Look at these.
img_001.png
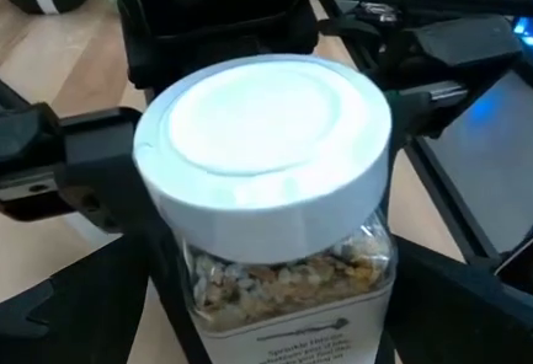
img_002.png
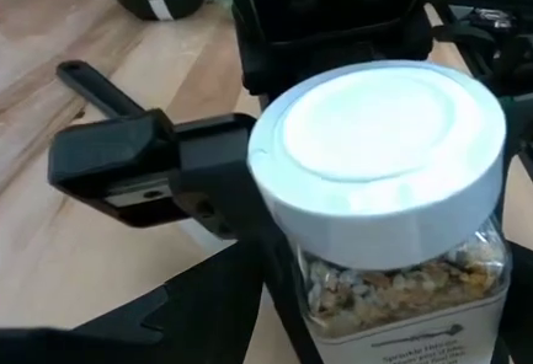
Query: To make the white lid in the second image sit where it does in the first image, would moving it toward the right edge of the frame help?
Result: no
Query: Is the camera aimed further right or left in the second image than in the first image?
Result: left
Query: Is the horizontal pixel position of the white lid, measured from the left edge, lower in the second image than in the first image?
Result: no
